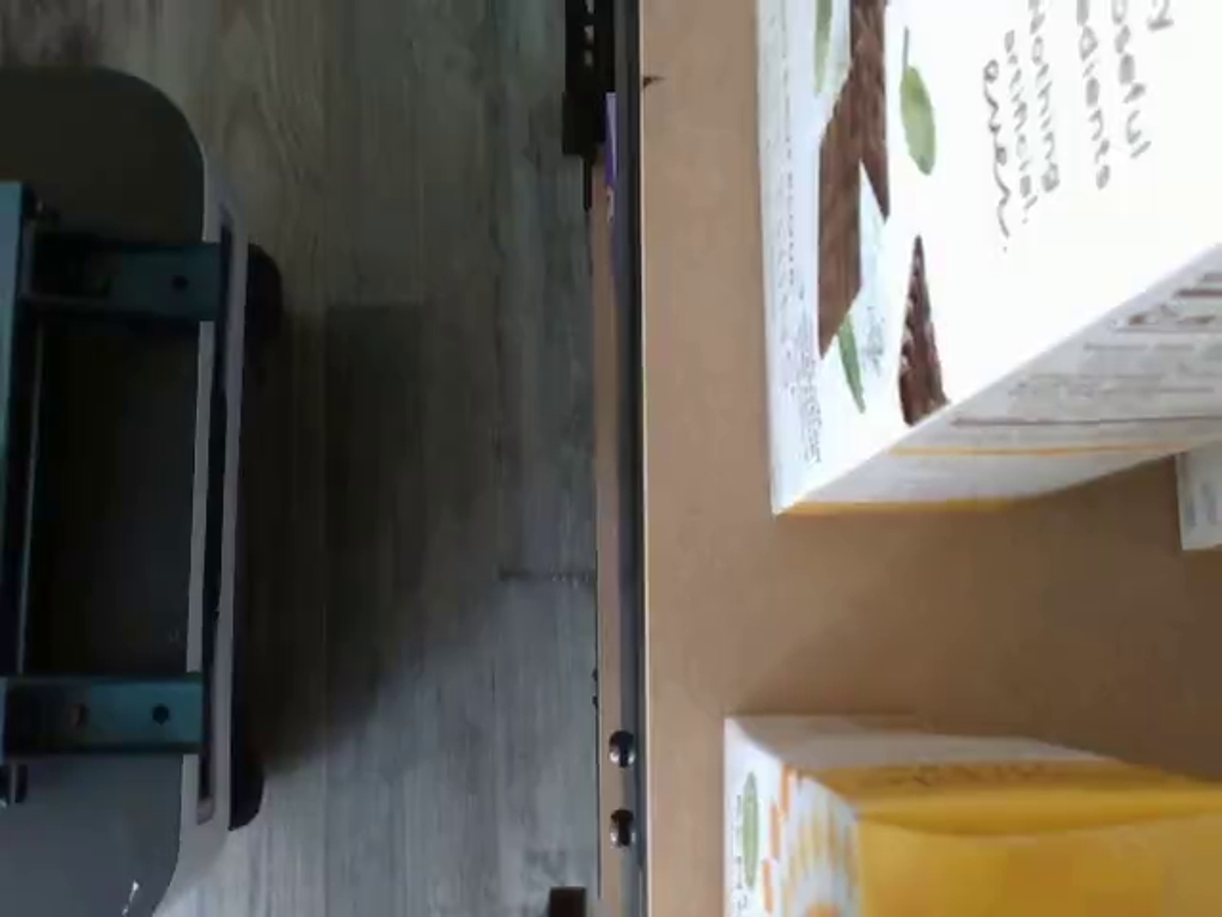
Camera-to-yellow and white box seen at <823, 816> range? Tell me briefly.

0.143 m or so.

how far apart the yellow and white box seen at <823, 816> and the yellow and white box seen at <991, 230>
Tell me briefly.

roughly 0.073 m

